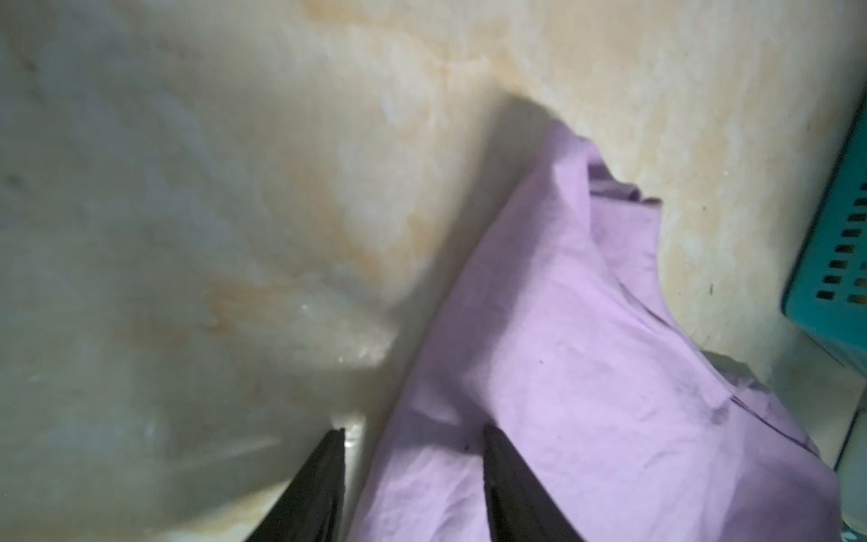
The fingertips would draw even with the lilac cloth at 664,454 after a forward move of 4 centimeters.
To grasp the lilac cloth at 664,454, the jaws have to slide right.
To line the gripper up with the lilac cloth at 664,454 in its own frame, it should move 12 centimeters right and 6 centimeters down.
